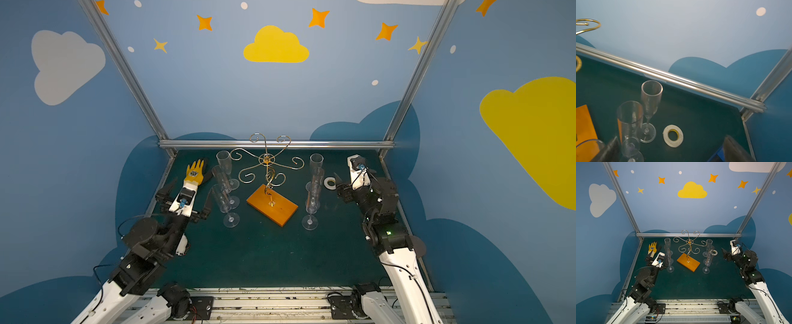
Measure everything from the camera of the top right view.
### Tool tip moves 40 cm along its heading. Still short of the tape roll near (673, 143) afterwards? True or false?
False.

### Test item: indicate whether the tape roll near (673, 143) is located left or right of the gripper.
Right.

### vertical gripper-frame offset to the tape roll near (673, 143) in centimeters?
30.6 cm down.

